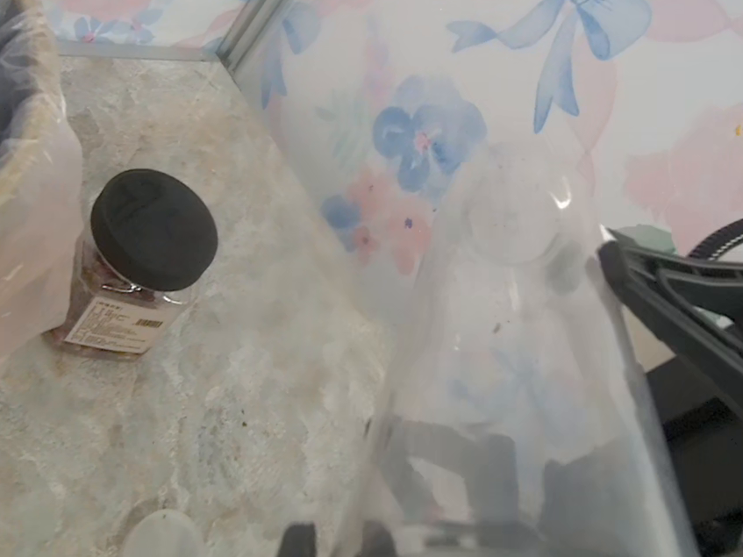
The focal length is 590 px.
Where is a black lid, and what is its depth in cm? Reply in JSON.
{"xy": [152, 220], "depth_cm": 39.4}
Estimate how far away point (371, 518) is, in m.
0.101
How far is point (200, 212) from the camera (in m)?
0.425
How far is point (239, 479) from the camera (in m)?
0.456
